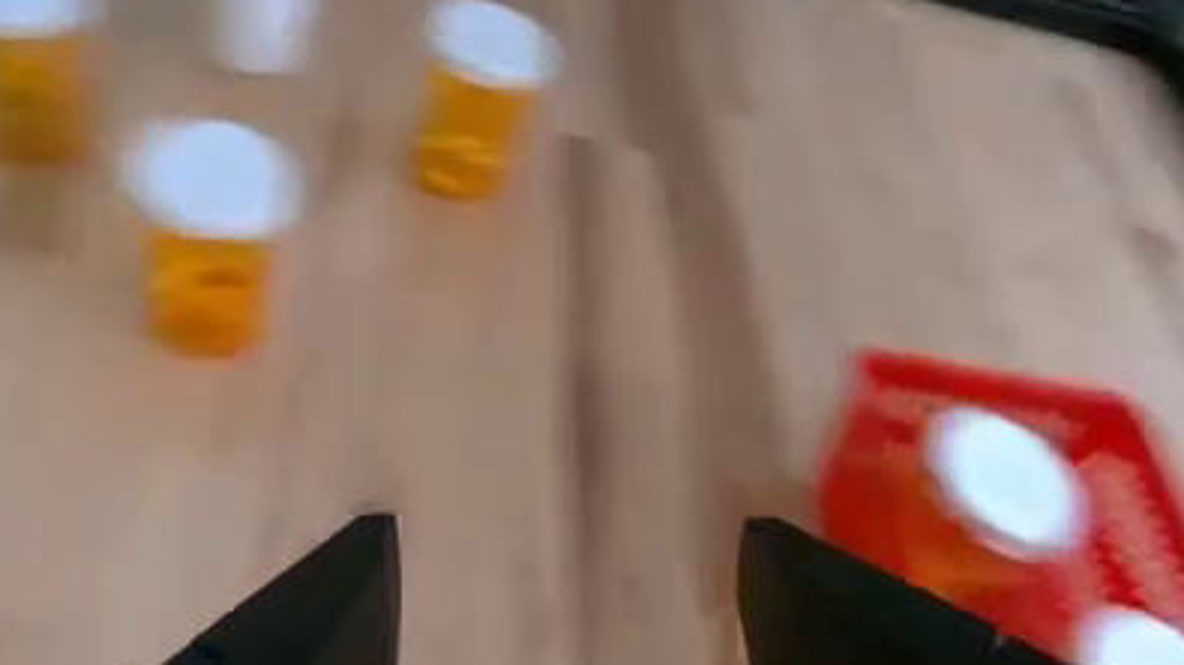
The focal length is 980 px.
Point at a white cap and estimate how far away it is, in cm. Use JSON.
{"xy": [211, 175], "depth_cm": 28.6}
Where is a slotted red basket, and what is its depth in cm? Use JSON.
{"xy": [1143, 567], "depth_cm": 31.4}
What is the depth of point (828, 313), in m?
0.42
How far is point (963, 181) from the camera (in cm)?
50.4
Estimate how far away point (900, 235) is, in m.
0.46
